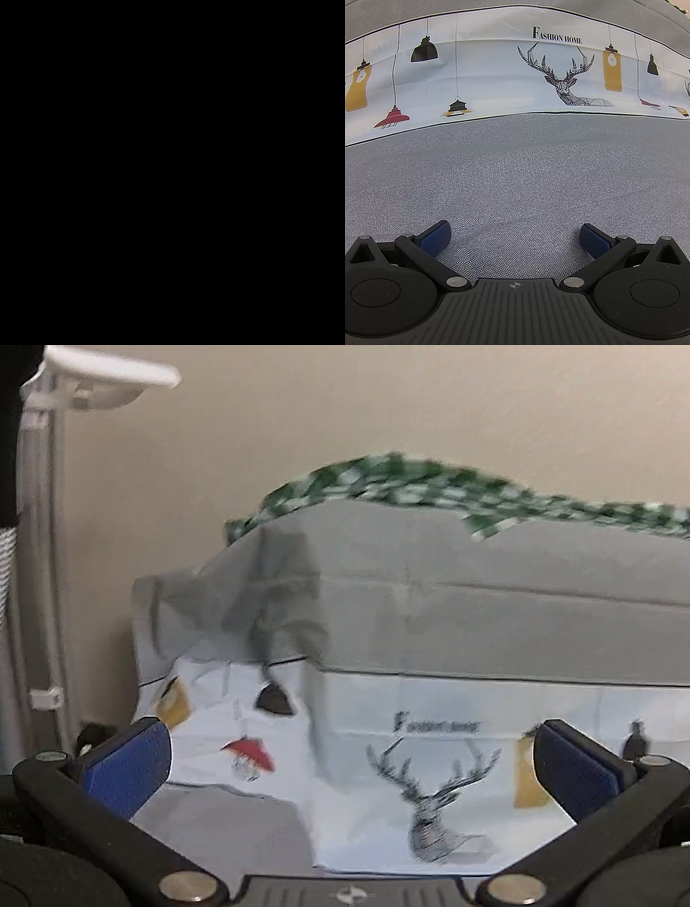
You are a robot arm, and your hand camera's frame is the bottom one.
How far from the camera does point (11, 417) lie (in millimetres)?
552

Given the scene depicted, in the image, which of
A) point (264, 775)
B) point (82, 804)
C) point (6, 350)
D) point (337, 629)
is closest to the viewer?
point (82, 804)

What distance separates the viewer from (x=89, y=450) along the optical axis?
3.108 feet

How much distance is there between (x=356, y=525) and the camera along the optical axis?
2.622 feet

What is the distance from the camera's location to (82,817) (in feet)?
0.249

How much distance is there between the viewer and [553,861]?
6.8 cm

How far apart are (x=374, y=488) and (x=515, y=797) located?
516mm

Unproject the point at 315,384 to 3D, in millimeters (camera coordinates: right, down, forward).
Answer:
(-52, -401, 884)

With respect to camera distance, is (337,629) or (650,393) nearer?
(337,629)

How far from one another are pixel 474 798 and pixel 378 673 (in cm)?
23.4

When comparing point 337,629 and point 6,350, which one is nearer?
point 6,350

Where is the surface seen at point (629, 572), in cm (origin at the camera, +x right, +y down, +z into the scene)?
(43.7, -7.9, 78.5)

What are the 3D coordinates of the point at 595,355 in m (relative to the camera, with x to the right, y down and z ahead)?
(0.442, -0.472, 0.838)

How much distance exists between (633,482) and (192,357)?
0.820 meters

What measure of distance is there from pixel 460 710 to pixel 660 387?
0.691 m

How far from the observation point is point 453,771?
804mm

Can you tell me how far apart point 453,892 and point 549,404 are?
968mm

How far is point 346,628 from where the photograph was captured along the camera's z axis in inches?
30.79

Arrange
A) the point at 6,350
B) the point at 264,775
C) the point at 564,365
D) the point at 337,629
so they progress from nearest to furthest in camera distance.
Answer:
the point at 6,350
the point at 264,775
the point at 337,629
the point at 564,365

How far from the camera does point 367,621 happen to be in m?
0.783

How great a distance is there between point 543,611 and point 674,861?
0.770 metres

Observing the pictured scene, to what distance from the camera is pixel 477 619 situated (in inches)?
31.06

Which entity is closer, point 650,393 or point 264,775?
point 264,775
